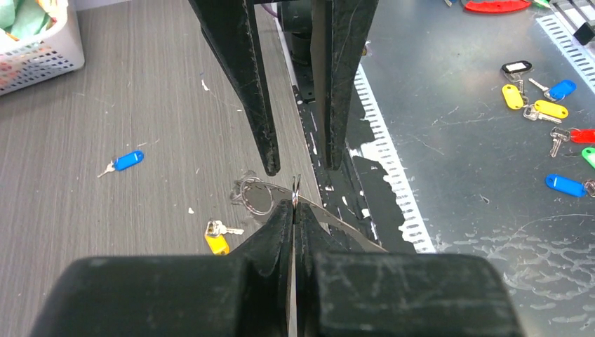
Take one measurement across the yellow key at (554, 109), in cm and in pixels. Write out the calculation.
True size ≈ 5.1 cm
Edges: (534, 103), (567, 114)
Size in pixels = √((567 − 534)² + (114 − 103)²) = 35 px
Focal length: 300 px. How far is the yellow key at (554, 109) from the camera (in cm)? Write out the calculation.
Distance = focal length × true size / size in pixels = 300 × 5.1 / 35 = 43.7 cm
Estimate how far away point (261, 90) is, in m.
0.10
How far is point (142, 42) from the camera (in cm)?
60.2
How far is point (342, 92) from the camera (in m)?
0.11
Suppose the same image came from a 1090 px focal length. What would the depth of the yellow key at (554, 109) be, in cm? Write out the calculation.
Distance = focal length × true size / size in pixels = 1090 × 5.1 / 35 = 158.8 cm
